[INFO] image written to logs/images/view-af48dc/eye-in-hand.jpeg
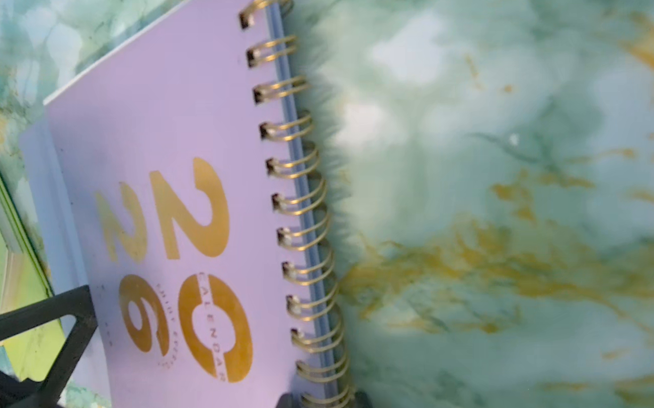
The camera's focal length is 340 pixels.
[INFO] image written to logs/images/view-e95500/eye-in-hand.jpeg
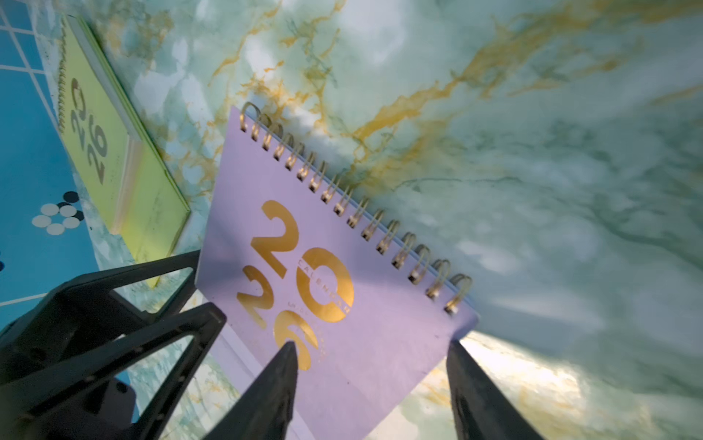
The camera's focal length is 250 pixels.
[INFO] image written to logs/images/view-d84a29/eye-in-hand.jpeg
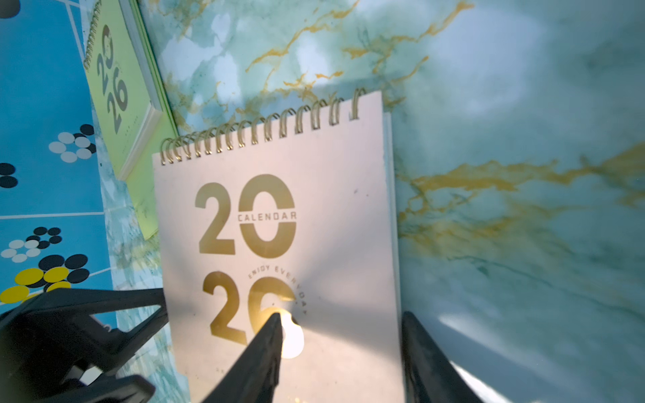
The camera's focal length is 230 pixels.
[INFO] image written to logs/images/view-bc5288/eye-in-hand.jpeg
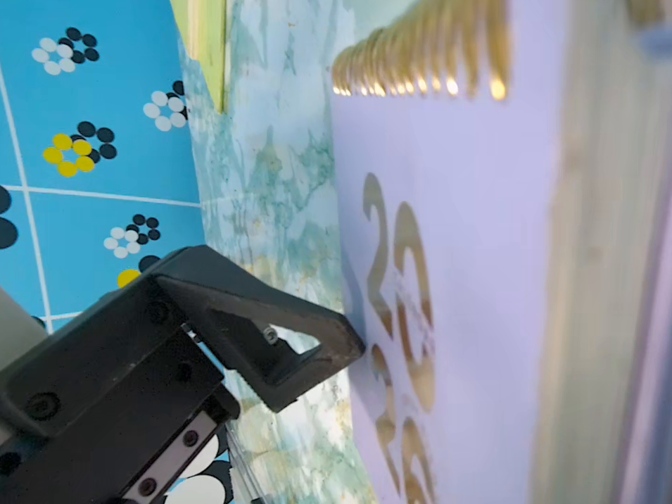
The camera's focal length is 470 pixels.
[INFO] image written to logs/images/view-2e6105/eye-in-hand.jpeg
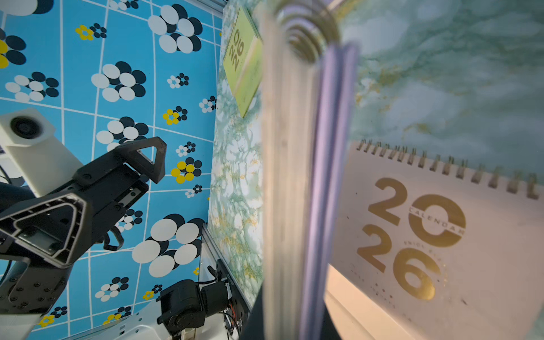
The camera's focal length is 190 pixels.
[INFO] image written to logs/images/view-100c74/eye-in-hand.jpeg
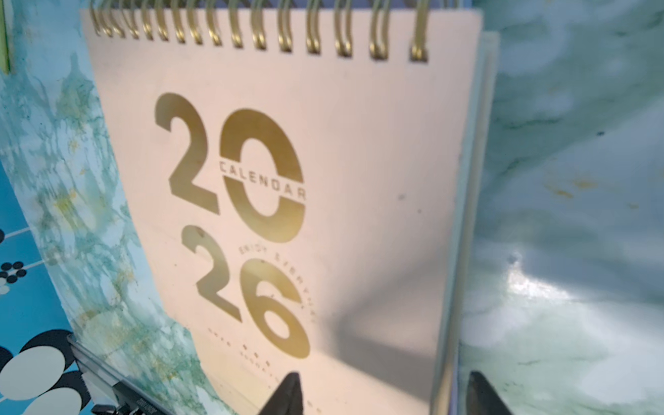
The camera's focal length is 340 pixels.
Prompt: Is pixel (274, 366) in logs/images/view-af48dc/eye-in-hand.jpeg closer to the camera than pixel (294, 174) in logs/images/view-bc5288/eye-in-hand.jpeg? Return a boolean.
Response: True

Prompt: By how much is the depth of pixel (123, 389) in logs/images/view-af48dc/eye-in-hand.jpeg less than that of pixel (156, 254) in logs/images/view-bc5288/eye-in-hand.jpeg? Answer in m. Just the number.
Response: 0.591

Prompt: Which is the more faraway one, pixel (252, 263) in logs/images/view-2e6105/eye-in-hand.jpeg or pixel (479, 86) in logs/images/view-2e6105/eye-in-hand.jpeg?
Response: pixel (252, 263) in logs/images/view-2e6105/eye-in-hand.jpeg

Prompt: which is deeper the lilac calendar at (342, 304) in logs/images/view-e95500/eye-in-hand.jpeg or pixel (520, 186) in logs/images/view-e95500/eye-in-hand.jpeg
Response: lilac calendar at (342, 304) in logs/images/view-e95500/eye-in-hand.jpeg

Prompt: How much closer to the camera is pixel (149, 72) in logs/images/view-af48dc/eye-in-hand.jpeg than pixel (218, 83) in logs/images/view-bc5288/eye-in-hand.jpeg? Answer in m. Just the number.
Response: 0.333

